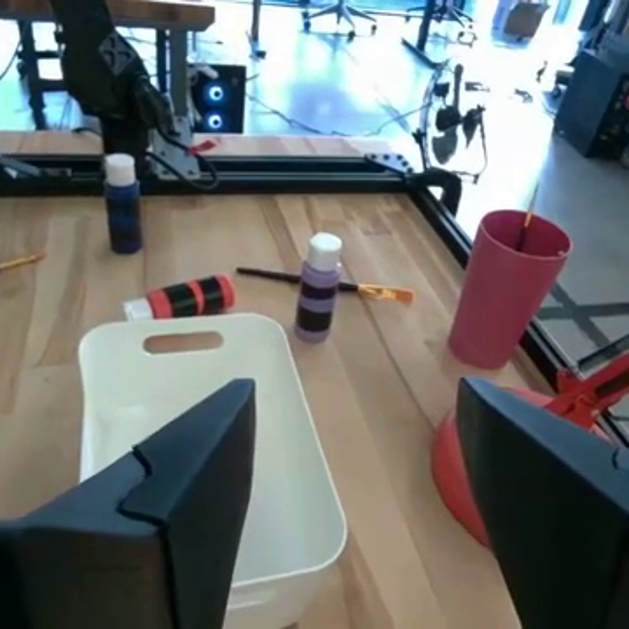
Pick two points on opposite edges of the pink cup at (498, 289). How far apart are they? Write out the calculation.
True size ≈ 6.4 cm
Endpoints: (465, 278), (540, 303)
Size in the image = √((540 - 465)² + (303 - 278)²) = 79 px
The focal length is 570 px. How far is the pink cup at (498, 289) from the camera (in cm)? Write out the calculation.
Depth = focal length × true size / size in the image = 570 × 6.4 / 79 = 46.2 cm
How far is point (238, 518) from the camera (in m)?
0.09
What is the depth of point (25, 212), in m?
0.63
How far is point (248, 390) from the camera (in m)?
0.10
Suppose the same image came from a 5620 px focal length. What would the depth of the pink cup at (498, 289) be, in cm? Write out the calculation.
Depth = focal length × true size / size in the image = 5620 × 6.4 / 79 = 455.3 cm
